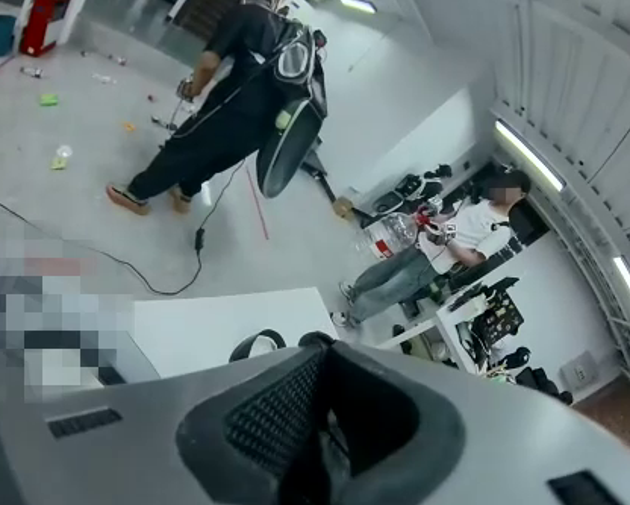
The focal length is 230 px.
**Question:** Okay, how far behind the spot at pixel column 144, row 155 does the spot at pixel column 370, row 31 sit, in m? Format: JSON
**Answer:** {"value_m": 1.55}

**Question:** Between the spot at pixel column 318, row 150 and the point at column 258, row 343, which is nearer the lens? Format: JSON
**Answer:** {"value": "point at column 258, row 343"}

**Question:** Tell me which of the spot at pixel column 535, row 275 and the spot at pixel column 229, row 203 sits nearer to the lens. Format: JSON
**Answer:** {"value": "spot at pixel column 229, row 203"}

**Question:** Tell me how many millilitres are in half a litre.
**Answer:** 500 millilitres

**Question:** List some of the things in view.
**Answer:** People, clear bottle, black cable, tables, ceiling lights

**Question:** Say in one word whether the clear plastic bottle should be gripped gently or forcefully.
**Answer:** Gently

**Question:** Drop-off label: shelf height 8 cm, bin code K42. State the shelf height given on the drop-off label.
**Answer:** 8 cm

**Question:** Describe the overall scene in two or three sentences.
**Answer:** Two people stand in a bright room with pale walls and a light grey floor, seen at a tilt. One wears dark clothes and carries bulky gear on their back, while the other wears a white top. Small items are scattered on the floor, and a cluttered table stands on the right.

